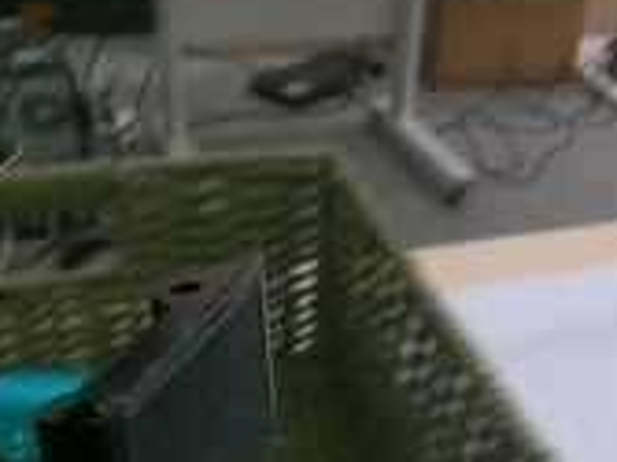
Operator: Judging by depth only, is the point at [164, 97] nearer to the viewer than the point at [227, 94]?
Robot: yes
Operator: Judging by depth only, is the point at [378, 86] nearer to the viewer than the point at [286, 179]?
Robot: no
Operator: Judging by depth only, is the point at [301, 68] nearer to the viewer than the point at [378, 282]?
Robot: no
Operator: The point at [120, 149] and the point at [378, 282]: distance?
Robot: 6.0 ft
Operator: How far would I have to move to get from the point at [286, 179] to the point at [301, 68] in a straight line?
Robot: 7.2 ft
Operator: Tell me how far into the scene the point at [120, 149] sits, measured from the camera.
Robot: 6.8 ft
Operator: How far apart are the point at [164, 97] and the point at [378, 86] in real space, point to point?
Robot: 2.6 ft
